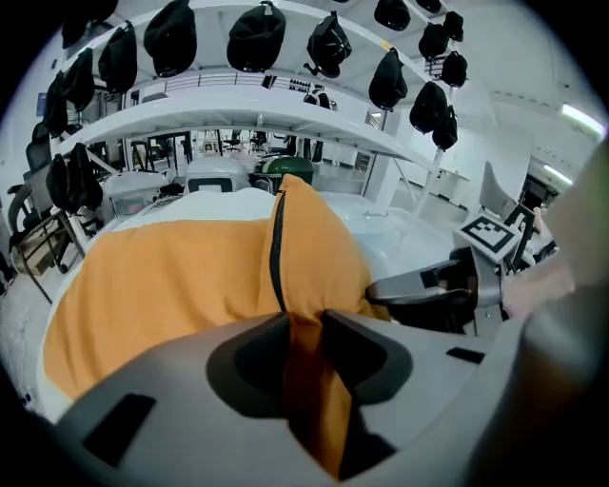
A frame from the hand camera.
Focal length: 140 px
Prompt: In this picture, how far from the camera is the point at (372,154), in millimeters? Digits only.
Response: 1085

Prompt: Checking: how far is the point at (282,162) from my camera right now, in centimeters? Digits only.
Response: 67.9

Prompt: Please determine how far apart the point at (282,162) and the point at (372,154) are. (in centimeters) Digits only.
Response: 89.7

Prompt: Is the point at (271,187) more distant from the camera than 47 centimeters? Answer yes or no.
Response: Yes

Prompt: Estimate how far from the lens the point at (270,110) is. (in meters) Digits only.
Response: 0.331

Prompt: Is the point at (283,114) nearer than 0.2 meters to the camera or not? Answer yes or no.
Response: No

